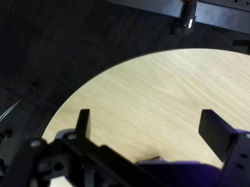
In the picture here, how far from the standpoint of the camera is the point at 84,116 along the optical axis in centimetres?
13.9

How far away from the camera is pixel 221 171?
0.278 feet

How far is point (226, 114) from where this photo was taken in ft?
1.772

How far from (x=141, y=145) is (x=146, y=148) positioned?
0.055 ft

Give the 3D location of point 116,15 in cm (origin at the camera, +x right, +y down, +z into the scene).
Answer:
(-5.0, -43.5, 113.8)

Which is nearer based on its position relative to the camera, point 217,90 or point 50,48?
point 217,90

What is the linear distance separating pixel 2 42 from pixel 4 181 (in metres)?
1.387

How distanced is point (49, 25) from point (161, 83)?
0.923 m

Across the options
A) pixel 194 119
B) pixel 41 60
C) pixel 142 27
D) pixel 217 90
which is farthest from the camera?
pixel 41 60

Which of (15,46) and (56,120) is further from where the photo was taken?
(15,46)

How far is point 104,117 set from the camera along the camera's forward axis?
0.564 meters

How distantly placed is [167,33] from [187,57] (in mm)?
728

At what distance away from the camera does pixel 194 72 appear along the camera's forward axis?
1.643 ft

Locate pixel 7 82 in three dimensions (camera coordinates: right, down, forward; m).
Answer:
(-0.781, -0.074, 1.291)

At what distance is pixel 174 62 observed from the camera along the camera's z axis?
49.3 cm

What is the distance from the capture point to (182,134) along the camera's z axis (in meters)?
0.571

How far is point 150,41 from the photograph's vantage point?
1.181 meters
